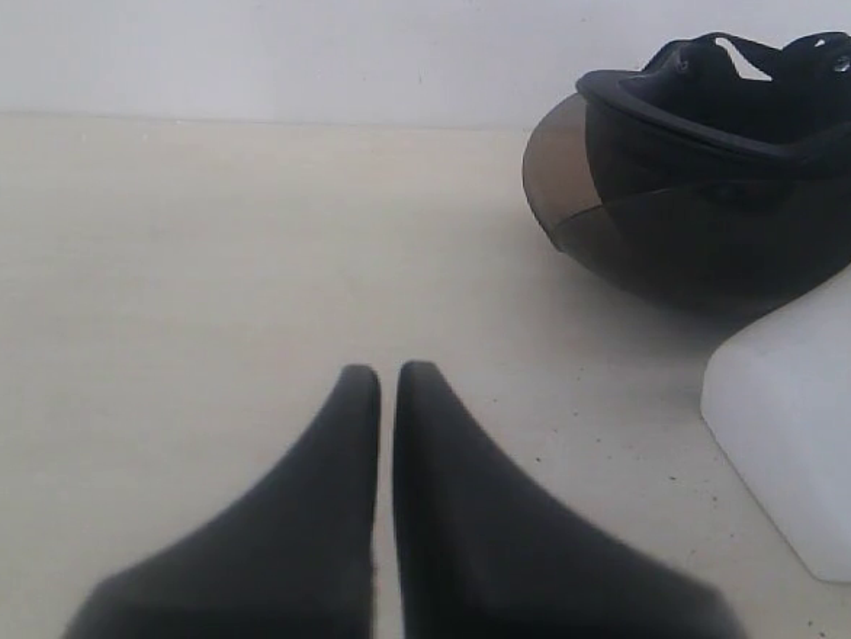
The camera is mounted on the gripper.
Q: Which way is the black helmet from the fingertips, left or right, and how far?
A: Right by 0.141 meters.
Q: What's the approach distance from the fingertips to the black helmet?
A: Approximately 0.223 meters.
